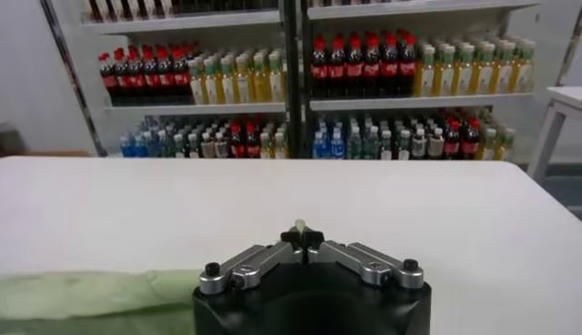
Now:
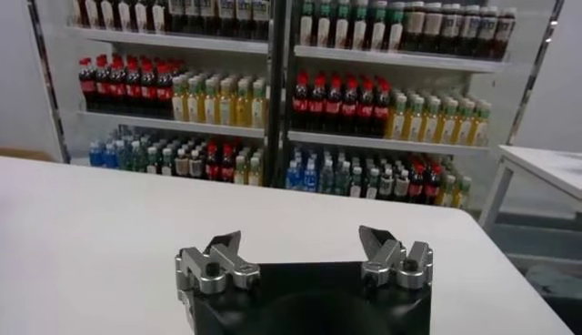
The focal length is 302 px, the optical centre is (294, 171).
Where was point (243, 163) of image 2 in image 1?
[267, 140]
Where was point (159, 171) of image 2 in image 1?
[187, 157]
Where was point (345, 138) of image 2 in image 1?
[370, 102]
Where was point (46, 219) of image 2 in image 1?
[80, 212]
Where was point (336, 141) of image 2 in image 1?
[362, 106]
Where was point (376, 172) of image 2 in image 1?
[407, 134]
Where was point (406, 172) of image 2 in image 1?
[439, 130]
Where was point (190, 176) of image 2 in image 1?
[218, 158]
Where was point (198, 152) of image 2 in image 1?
[222, 134]
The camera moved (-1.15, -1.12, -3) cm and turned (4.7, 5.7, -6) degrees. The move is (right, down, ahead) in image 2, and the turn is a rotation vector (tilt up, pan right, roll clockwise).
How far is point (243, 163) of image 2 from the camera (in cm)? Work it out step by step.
Match in image 1: (267, 140)
Lens distortion: small
Corrected for the turn = (267, 140) rotated by (-4.7, -5.7, 6) degrees = (239, 160)
Parallax in x = 239 − 243 = -4 px, too small to triangulate
Estimated depth ≈ 143.3 cm
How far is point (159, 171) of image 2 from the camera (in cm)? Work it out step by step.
Match in image 1: (187, 157)
Lens distortion: small
Corrected for the turn = (187, 157) rotated by (-4.7, -5.7, 6) degrees = (153, 169)
Parallax in x = 153 − 159 = -6 px, too small to triangulate
Estimated depth ≈ 149.4 cm
